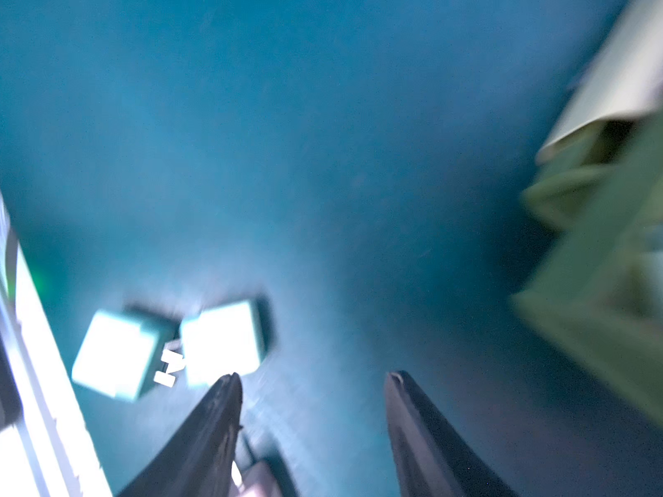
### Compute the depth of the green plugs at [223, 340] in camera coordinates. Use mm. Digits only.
182

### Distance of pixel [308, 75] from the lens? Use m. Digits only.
0.243

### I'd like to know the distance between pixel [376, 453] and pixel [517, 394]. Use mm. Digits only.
108

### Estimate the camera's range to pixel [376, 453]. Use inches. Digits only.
7.8

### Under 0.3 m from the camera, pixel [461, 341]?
yep

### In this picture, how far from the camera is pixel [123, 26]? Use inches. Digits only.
9.2

